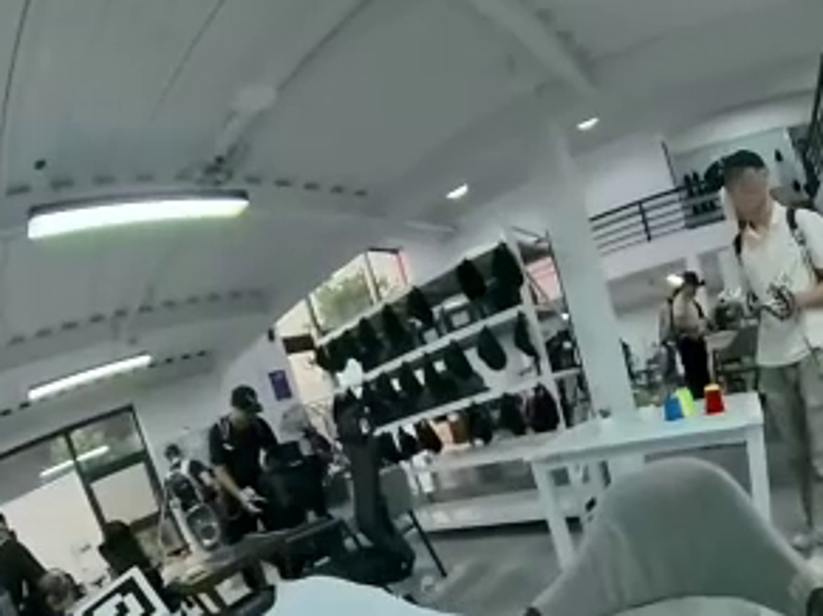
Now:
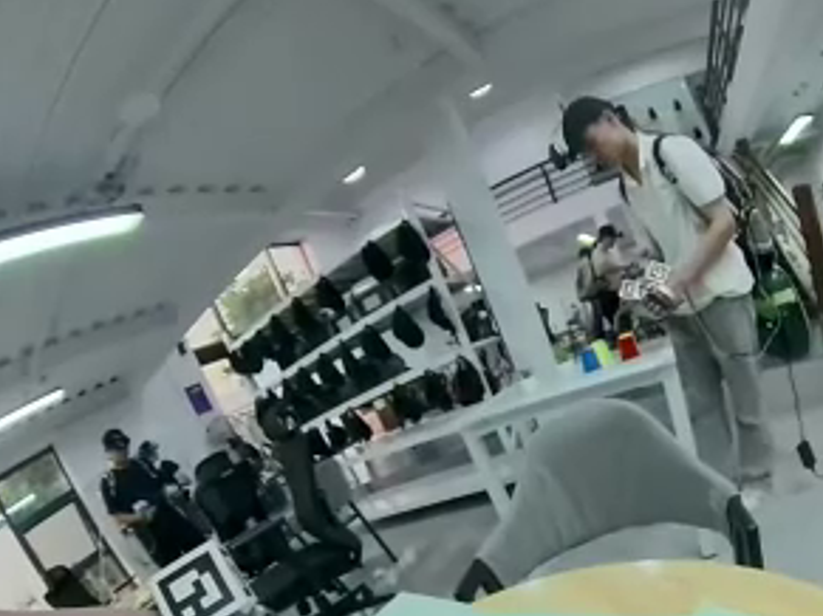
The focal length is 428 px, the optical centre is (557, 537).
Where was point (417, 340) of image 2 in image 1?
[499, 362]
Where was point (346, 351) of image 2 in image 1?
[428, 363]
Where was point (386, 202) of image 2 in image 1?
[485, 221]
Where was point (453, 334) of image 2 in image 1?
[536, 362]
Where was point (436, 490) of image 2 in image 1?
[497, 511]
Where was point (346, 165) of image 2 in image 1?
[450, 181]
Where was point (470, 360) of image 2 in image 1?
[549, 389]
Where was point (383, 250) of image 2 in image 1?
[477, 269]
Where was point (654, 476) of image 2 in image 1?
[733, 550]
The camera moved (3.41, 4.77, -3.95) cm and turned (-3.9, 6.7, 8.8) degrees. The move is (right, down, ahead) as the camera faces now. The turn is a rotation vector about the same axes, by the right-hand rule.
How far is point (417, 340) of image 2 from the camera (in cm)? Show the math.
Match in image 1: (499, 362)
Lens distortion: too large to triangulate
Depth ≈ 231.4 cm
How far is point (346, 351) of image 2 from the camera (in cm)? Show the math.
Match in image 1: (428, 363)
Lens distortion: too large to triangulate
Depth ≈ 247.2 cm
